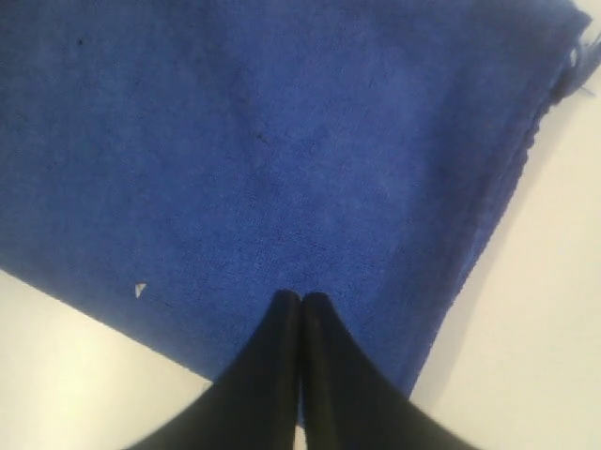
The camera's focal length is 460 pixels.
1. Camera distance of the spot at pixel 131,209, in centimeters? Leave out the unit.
18.0
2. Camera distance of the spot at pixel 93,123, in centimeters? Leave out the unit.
17.8
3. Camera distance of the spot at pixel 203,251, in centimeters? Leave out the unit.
17.7
